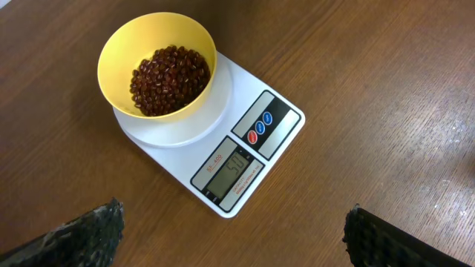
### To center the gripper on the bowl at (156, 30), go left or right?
Left.

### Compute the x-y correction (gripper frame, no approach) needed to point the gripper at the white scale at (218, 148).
2.2 cm to the left / 6.3 cm down.

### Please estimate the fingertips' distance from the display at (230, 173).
Roughly 17.6 cm.

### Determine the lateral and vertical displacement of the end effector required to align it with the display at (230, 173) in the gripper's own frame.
0.8 cm to the left / 8.6 cm down.

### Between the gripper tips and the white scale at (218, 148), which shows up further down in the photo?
The gripper tips.

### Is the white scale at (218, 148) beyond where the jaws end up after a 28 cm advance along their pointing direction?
Nope.

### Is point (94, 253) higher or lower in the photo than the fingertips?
Lower.

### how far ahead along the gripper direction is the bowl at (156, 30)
Roughly 22.0 cm.

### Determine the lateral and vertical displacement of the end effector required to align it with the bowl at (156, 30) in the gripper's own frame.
9.1 cm to the left / 5.8 cm up.

